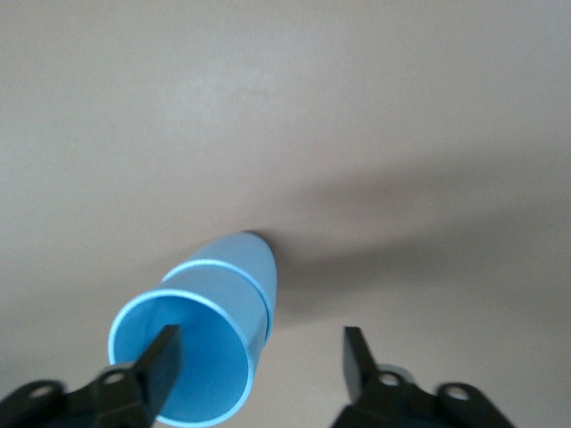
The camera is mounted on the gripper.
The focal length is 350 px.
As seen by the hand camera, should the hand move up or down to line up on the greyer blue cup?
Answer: It's up.
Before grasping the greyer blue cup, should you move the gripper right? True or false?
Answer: False
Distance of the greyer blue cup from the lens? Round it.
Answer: The camera is 17 cm from the greyer blue cup.
